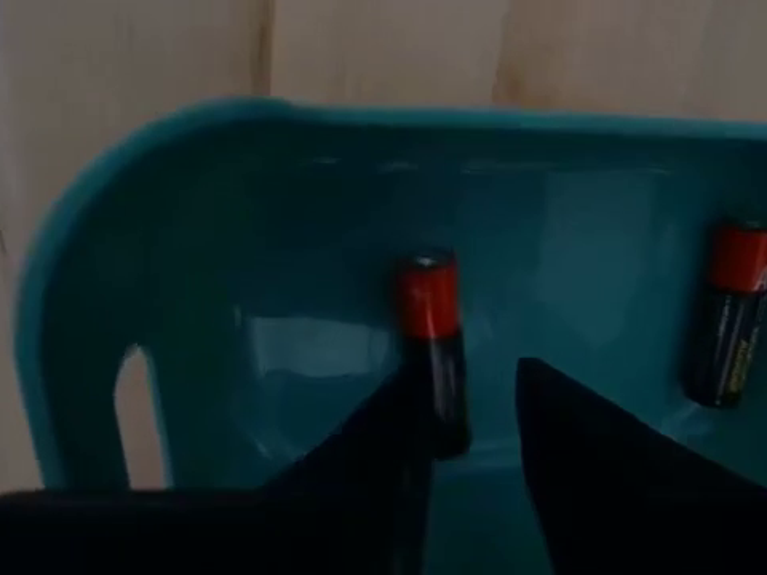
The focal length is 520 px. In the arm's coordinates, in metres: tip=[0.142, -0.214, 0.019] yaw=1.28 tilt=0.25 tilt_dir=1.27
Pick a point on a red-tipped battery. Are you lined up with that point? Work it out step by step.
Red-tipped battery: at (432, 345)
Going straight down, the gripper lands at: (457, 363)
Gap right in the image ~ -0.007 m
Gap up in the image ~ 0.005 m
Image right, in the arm's axes = (cos(yaw), sin(yaw)) = (cos(1.28), sin(1.28)) = (0.287, 0.958)
Image up, in the arm's axes = (-sin(yaw), cos(yaw)) = (-0.958, 0.287)
Move = gap right * image right + gap up * image up = -0.007 * (0.287, 0.958) + 0.005 * (-0.958, 0.287) = (-0.007, -0.005) m
Goal = tip + move = (0.142, -0.214) + (-0.007, -0.005) = (0.135, -0.219) m
Distance to move = sqrt((-0.007)**2 + (-0.005)**2) = 0.009 m
Lined up (within 0.02 m)? 0.009 < 0.02, so yes
